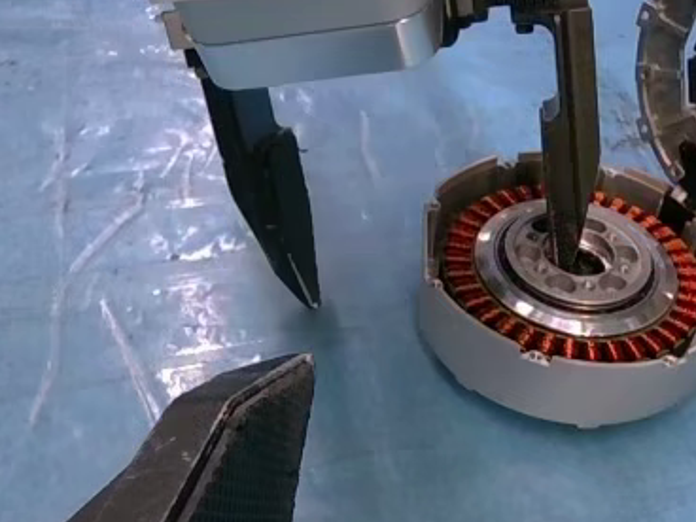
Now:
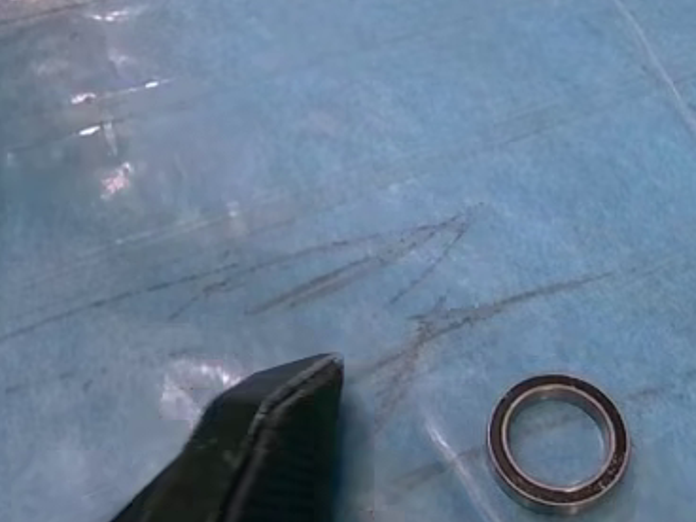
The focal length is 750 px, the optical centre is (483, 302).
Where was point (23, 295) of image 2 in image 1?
out of view
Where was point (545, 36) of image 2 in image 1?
[687, 416]
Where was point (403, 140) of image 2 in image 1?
[585, 500]
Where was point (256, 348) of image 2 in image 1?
out of view
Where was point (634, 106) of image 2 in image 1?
out of view
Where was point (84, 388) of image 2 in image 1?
out of view
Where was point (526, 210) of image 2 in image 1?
out of view
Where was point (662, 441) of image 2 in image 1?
out of view
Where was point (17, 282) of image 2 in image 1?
out of view
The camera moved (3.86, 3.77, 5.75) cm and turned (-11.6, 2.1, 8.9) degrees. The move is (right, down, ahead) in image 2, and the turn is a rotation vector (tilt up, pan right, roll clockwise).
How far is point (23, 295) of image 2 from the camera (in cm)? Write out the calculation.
Match in image 1: out of view, so can't triangulate
Depth ≈ 11.8 cm
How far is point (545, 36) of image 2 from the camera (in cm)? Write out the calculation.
Match in image 1: (687, 416)
Lens distortion: small
Without the rotation = (687, 416) rotated by (11.6, -2.1, -8.9) degrees = (660, 233)
Disparity in y = 233 − 36 = 197 px
Pixels from centre = 233 − 302 = -69 px
Depth = (focal length × move down − pixels from centre × move ahead) ÷ disparity = (750 × 3.77 − (-69) × 5.75) ÷ 197 = (2827.5 − (-396.75)) ÷ 197 = 3224.25 ÷ 197 = 16.4 cm
